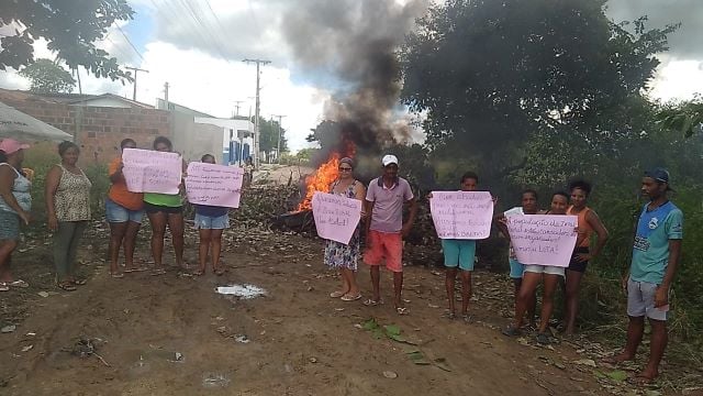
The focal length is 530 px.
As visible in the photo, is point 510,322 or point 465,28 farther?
point 465,28

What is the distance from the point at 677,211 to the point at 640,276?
25.0 inches

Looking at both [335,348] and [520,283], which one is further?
[520,283]

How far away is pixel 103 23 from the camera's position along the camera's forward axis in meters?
7.73

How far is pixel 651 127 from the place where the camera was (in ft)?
37.5

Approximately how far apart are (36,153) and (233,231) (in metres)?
5.86

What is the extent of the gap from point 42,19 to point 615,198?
28.1 feet

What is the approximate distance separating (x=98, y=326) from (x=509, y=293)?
5395 mm

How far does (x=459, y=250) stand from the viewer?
19.0 feet

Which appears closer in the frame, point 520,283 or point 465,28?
point 520,283

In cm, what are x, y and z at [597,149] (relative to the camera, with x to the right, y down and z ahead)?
(524, -104, 1136)

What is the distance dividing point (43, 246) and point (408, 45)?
851 centimetres

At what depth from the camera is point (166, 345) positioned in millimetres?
4656

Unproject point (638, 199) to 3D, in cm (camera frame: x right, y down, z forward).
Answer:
(417, 2, 772)

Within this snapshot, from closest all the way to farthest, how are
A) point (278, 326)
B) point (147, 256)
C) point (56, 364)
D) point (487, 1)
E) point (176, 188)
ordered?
point (56, 364) → point (278, 326) → point (176, 188) → point (147, 256) → point (487, 1)

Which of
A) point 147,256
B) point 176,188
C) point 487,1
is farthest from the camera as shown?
point 487,1

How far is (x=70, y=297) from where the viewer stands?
18.9 feet

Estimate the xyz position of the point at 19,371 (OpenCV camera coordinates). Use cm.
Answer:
(-250, 130, 401)

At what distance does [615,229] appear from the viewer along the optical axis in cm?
718

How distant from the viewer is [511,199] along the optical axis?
11367 millimetres

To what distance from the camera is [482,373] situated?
179 inches

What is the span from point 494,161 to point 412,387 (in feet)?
28.9

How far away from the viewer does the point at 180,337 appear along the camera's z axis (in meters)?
4.89
